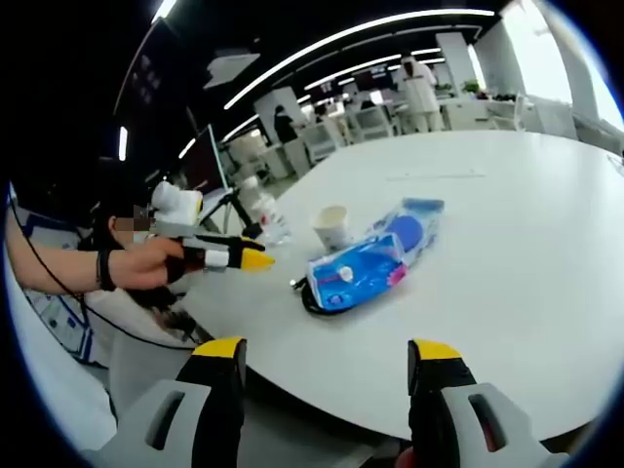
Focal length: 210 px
Estimate the paper cup seen at (330, 224)'s real width, not how big it looks in the image. I need it in centimeters. Format: JSON
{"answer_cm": 5.2}
camera to the paper cup seen at (330, 224) distance pls
I need it in centimeters. Format: JSON
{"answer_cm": 35.0}
Which has more distance from the camera: the bottle seen at (258, 202) or the small blue packet seen at (345, 278)? Format: JSON
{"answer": "bottle"}
